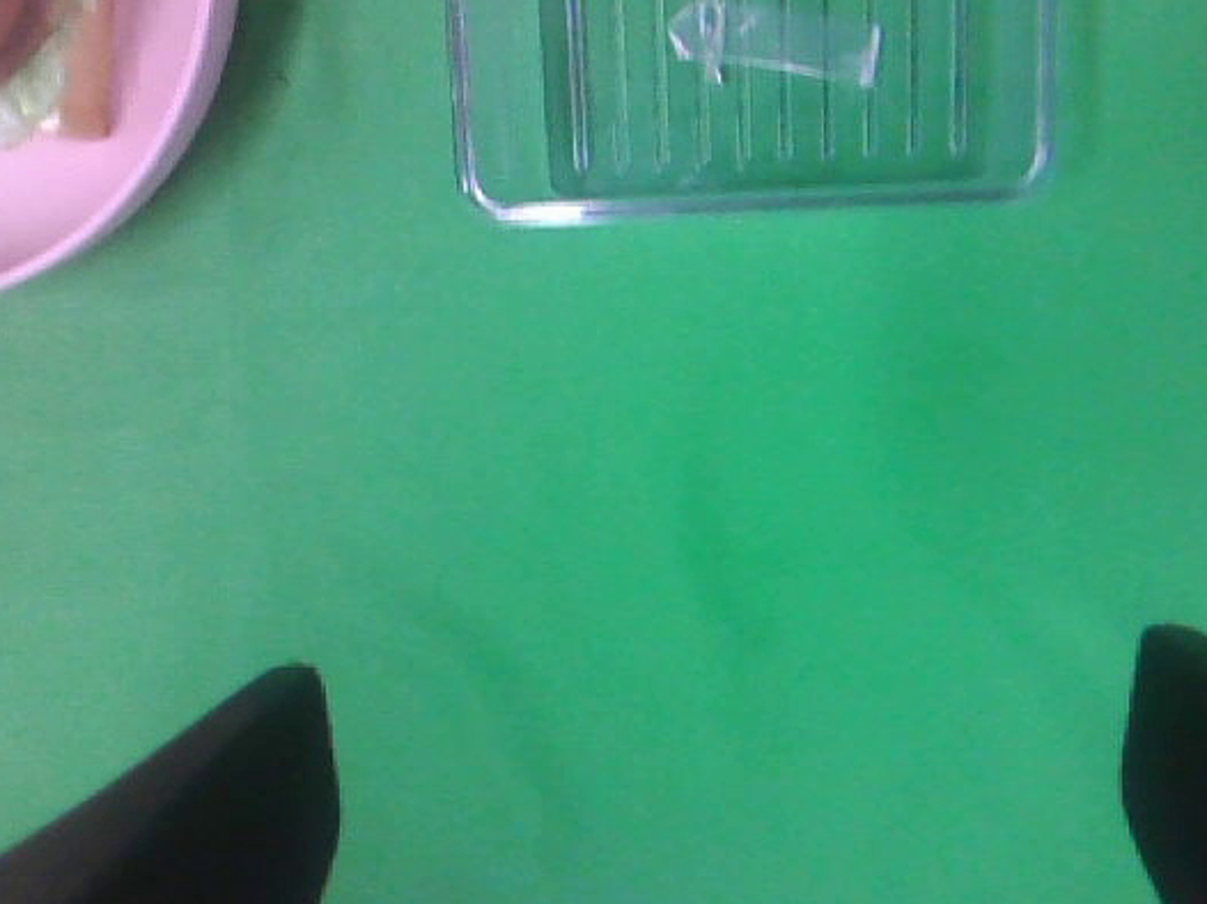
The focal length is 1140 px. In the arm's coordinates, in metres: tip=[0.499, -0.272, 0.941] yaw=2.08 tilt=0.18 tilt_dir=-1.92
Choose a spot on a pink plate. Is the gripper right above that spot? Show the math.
Pink plate: pixel (51, 196)
Where the gripper would land: (777, 382)
Offset right in the image ≈ -0.203 m
Offset up in the image ≈ 0.046 m
Image right, in the arm's axes = (cos(yaw), sin(yaw)) = (cos(2.08), sin(2.08)) = (-0.487, 0.873)
Image up, in the arm's axes = (-sin(yaw), cos(yaw)) = (-0.873, -0.487)
Move = offset right × image right + offset up × image up = -0.203 × (-0.487, 0.873) + 0.046 × (-0.873, -0.487) = (0.059, -0.200) m
Target = tip + move = (0.499, -0.272) + (0.059, -0.200) = (0.558, -0.472) m
Length of the move = √(0.059² + (-0.200)²) = 0.209 m
Lined up (within 0.02 m)? 0.209 ≥ 0.02, so no
